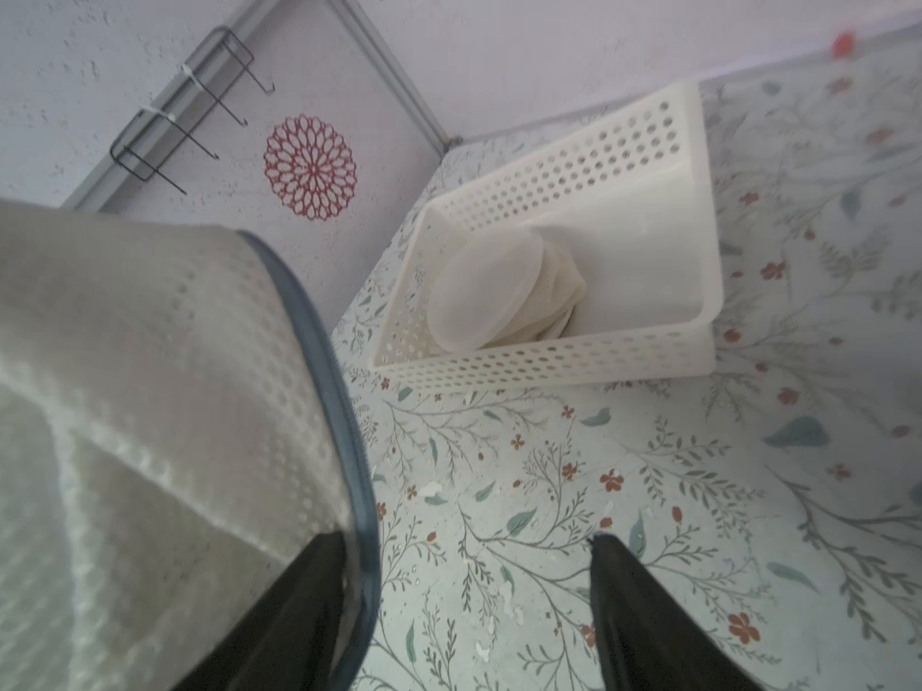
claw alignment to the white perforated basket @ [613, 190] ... 0.169 meters right, 0.031 meters up
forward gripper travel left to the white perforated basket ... 0.414 meters
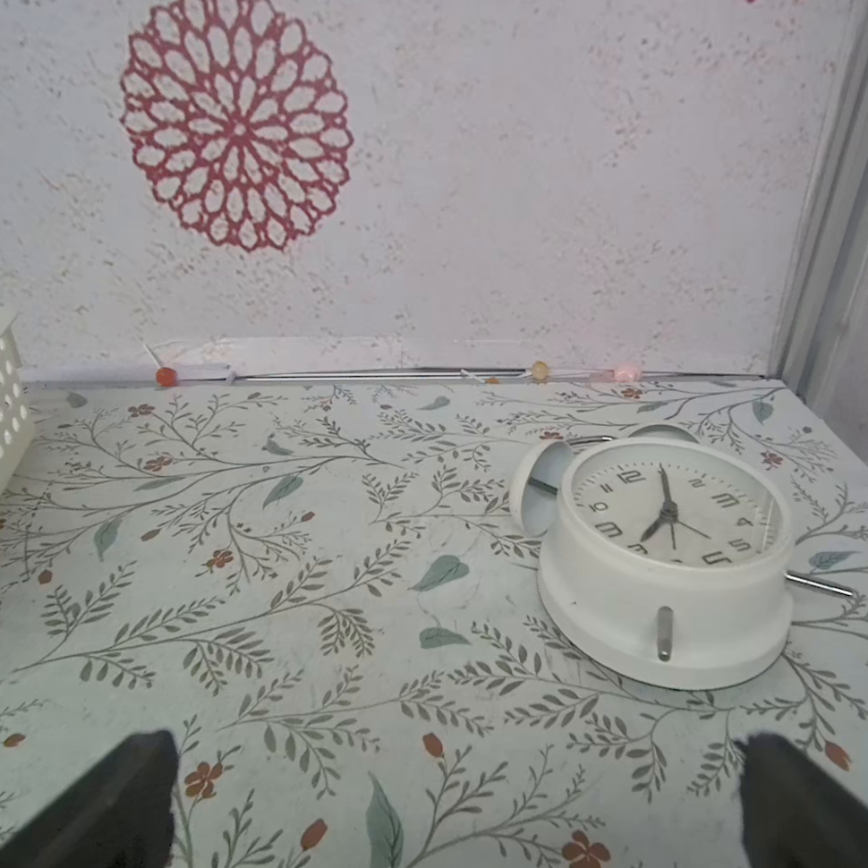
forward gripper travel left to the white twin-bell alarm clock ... 0.162 meters
